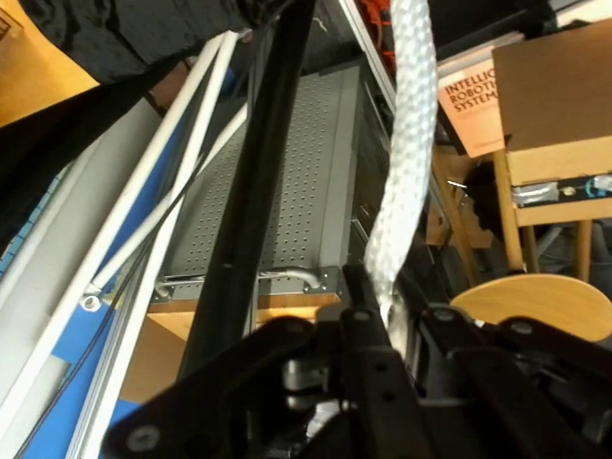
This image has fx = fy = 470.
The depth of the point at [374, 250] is 156 millimeters.
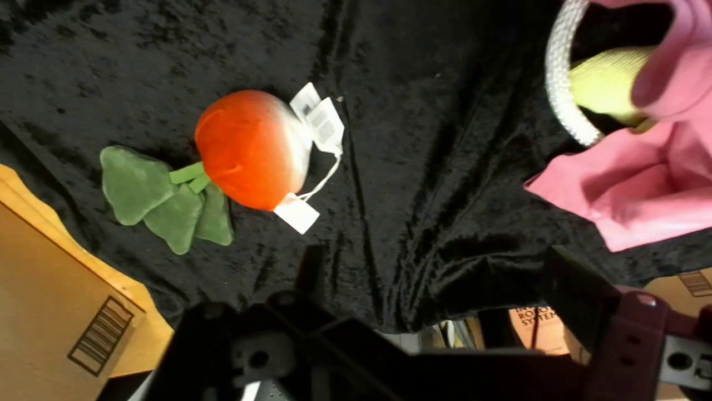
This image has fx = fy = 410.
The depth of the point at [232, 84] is 302 millimeters.
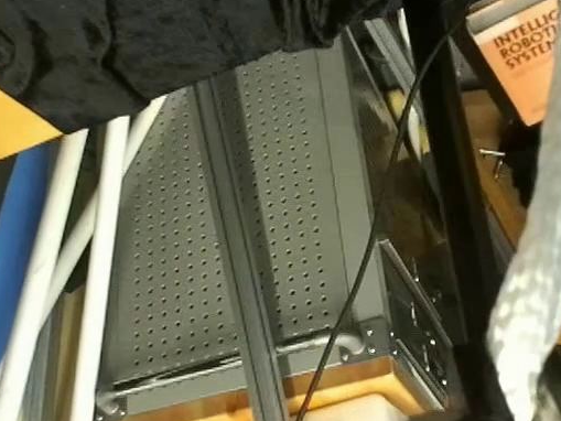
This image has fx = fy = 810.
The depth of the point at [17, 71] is 707 millimeters.
